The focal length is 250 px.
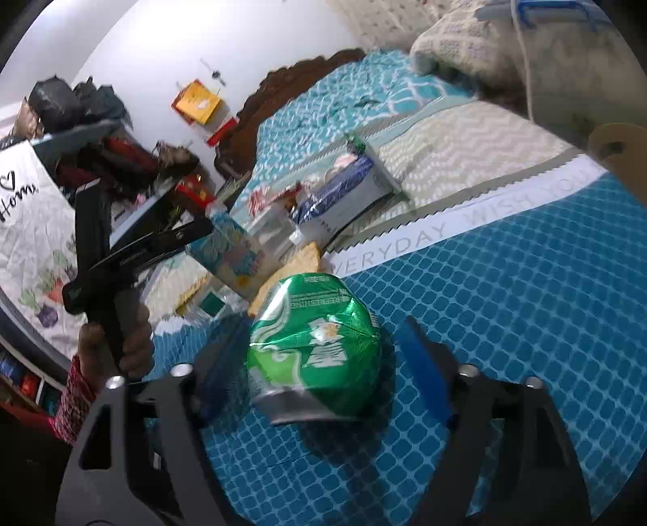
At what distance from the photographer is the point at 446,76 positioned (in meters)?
0.520

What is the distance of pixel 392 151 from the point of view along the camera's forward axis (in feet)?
1.309

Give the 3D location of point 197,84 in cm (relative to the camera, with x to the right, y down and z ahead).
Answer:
(-118.6, -166.3, 169.3)

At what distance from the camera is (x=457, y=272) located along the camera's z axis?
16.5cm

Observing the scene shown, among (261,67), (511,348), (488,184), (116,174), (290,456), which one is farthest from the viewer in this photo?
(261,67)

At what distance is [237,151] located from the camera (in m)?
2.116

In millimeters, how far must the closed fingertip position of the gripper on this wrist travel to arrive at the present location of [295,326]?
16

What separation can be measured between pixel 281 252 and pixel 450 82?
2.237 feet

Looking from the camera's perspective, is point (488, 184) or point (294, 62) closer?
point (488, 184)

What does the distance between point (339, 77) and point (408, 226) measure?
2.101 metres

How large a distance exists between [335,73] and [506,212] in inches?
87.35

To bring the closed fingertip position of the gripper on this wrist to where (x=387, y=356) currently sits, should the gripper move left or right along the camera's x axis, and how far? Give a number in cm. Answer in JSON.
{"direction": "right", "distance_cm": 4.3}

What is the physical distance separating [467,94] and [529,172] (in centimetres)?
50.9

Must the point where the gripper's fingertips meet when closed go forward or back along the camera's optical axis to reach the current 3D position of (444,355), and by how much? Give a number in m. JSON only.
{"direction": "back", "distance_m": 0.043}

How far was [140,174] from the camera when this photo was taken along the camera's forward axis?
1.453 m

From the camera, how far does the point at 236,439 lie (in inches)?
6.77

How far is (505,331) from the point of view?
4.49 inches

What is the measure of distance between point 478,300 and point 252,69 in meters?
2.522

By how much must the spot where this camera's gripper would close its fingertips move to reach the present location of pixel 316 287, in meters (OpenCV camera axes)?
(-0.005, -0.020, 0.024)

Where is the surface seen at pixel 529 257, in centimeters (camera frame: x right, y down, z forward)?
(14.4, -0.2, 13.0)

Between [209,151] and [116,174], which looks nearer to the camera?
[116,174]

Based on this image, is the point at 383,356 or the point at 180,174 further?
the point at 180,174

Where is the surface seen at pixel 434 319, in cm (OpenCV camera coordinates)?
(7.5, 4.0, 15.3)

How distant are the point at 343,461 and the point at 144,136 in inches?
113.21

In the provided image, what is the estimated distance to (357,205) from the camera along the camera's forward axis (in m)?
0.284

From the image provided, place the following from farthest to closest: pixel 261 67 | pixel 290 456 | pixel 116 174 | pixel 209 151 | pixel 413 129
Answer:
pixel 209 151
pixel 261 67
pixel 116 174
pixel 413 129
pixel 290 456

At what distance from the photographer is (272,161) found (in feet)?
3.574
